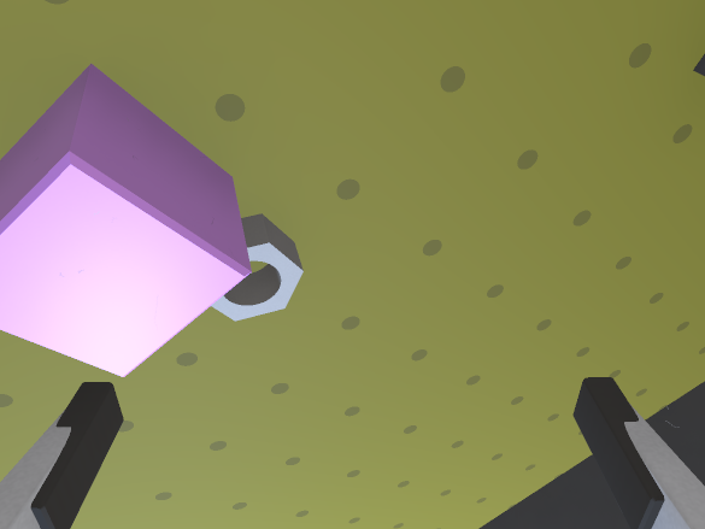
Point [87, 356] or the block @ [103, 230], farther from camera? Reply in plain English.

Point [87, 356] is more distant.

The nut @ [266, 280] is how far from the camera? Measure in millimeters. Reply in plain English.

About 192 mm.

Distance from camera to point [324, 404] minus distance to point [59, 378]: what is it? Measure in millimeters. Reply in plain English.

About 63 mm further away.

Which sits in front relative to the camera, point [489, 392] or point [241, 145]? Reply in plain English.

It looks like point [241, 145] is nearer.

